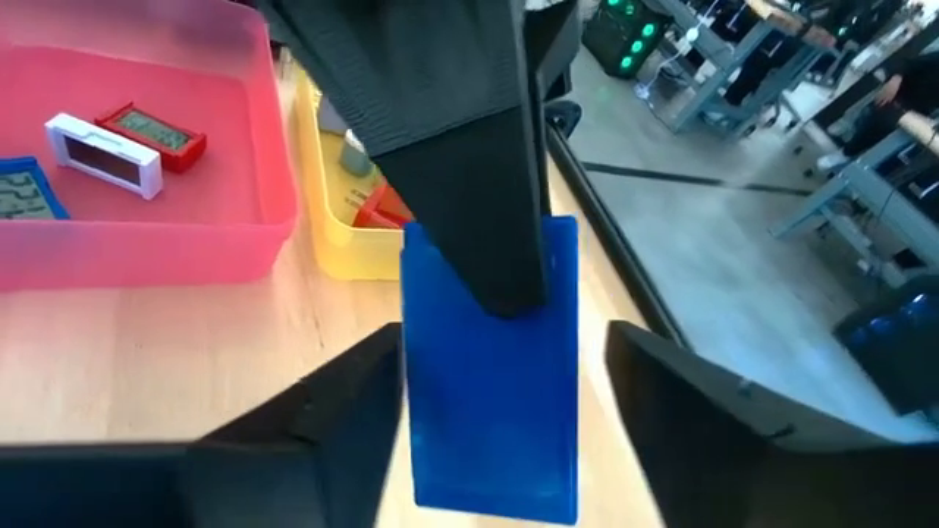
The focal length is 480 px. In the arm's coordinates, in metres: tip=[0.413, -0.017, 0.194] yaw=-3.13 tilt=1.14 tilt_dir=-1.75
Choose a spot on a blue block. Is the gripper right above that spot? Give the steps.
Blue block: pixel (492, 396)
Going straight down, the gripper lands at: (513, 343)
Offset right in the picture ~ -0.007 m
Offset up in the picture ~ -0.015 m
Picture right, in the arm's axes = (cos(yaw), sin(yaw)) = (cos(-3.13), sin(-3.13)) = (-1.000, -0.012)
Picture up, in the arm's axes = (-sin(yaw), cos(yaw)) = (0.012, -1.000)
Move = offset right * picture right + offset up * picture up = -0.007 * (-1.000, -0.012) + (-0.015) * (0.012, -1.000) = (0.007, 0.015) m
New position = tip + move = (0.413, -0.017) + (0.007, 0.015) = (0.420, -0.002) m
Distance to move = sqrt(0.007**2 + 0.015**2) = 0.017 m
Lined up (within 0.02 m)? 0.017 < 0.02, so yes
